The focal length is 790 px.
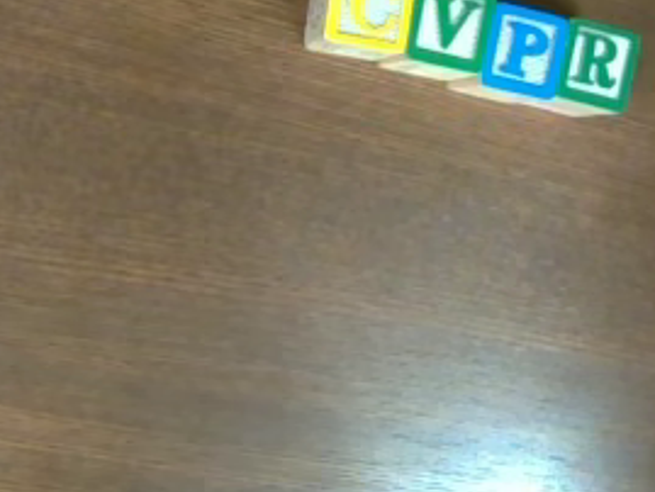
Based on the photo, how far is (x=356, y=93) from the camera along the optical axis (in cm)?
30.7

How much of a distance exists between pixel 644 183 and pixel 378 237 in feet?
0.40

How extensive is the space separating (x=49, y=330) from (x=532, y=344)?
0.652 feet

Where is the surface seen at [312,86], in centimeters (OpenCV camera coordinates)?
(-0.6, -6.0, 30.2)

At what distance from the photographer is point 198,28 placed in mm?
288

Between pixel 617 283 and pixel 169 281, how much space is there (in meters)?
0.19

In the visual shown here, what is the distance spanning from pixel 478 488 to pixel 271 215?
5.99 inches

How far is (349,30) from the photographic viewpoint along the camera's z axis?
0.898ft

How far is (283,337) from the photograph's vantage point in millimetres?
313

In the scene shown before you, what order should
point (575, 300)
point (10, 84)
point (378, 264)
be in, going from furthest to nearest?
point (575, 300) → point (378, 264) → point (10, 84)

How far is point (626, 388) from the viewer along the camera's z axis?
360 millimetres

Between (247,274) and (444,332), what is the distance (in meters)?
0.09

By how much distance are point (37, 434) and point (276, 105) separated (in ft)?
0.50

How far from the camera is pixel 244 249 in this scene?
30.4cm

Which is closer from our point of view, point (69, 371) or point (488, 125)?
point (69, 371)

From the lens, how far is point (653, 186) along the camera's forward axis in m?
0.35

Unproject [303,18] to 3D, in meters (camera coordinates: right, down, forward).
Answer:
(-0.010, -0.085, 0.298)

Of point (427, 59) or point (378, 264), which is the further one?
point (378, 264)

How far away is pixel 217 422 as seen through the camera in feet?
1.02

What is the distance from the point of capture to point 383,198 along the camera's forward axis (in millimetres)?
316

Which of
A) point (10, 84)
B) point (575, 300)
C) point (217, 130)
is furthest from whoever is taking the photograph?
point (575, 300)

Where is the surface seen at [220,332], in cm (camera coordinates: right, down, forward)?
(-4.2, 3.4, 30.5)

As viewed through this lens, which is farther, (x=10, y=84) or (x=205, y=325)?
(x=205, y=325)
